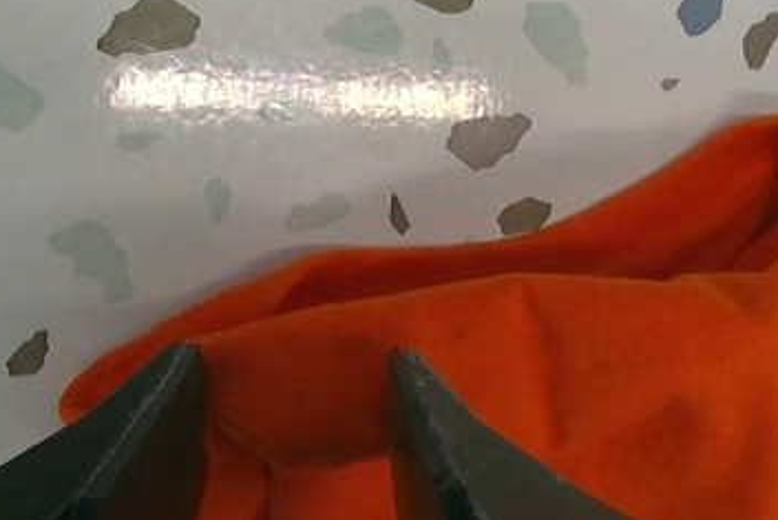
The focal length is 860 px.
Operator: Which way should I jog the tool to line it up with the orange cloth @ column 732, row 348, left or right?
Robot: Right, no doubt.
